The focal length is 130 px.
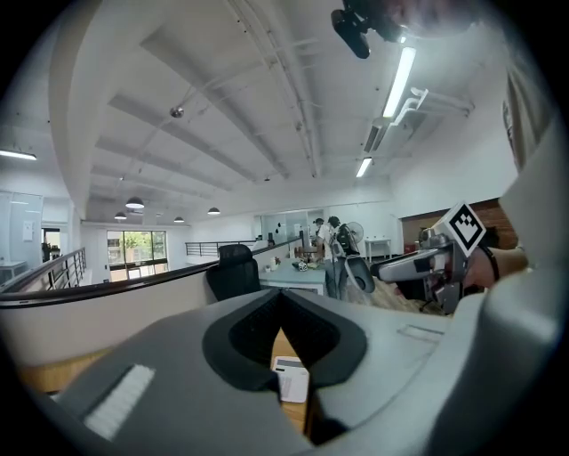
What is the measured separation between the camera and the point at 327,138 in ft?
10.009

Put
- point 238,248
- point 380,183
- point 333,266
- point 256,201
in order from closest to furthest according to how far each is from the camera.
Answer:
1. point 238,248
2. point 333,266
3. point 380,183
4. point 256,201

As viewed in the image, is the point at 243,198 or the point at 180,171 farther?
the point at 243,198

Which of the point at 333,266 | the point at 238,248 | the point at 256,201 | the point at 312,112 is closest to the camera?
the point at 238,248

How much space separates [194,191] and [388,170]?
8.192 meters

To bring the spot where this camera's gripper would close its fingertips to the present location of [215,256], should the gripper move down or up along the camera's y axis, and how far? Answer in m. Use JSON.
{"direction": "down", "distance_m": 1.420}

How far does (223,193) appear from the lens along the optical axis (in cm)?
648.0

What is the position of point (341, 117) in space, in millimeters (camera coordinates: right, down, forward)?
(1290, -2330, 2263)

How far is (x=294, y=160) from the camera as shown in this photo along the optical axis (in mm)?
4409

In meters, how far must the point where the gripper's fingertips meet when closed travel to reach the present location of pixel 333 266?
1.631

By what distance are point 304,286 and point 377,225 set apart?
484.5 cm

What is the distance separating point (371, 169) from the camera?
13.428 ft

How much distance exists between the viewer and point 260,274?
153.8 centimetres

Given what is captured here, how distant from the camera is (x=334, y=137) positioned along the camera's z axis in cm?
298.7

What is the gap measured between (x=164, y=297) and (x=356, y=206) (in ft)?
18.879

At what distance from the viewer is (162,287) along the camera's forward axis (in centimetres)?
56.6

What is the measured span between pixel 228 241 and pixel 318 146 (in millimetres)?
5375

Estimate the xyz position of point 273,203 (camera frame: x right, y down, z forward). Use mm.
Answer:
(-368, -992, 5894)

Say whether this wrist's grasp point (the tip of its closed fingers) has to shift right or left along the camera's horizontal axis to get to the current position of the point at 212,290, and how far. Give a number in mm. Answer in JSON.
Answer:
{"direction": "left", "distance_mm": 505}

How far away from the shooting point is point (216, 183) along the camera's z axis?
546.8cm

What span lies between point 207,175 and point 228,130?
2802 millimetres

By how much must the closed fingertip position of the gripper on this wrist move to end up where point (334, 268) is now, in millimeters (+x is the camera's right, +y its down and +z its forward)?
(645, 474, 1434)

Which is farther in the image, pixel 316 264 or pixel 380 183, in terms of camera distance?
pixel 380 183

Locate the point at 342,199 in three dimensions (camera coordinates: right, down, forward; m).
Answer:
(2.464, -1.042, 5.076)

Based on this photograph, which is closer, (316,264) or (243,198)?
(316,264)

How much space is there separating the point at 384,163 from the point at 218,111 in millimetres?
4898

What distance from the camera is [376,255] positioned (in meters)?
4.423
